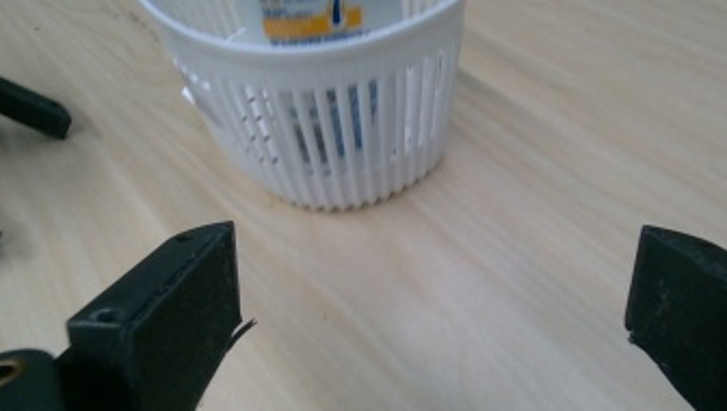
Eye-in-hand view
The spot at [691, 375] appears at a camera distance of 8 cm.
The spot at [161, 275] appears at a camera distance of 7 cm.
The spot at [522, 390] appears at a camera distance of 18 cm.
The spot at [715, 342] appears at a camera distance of 7 cm.
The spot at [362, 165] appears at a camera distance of 22 cm.
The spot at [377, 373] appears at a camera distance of 19 cm.
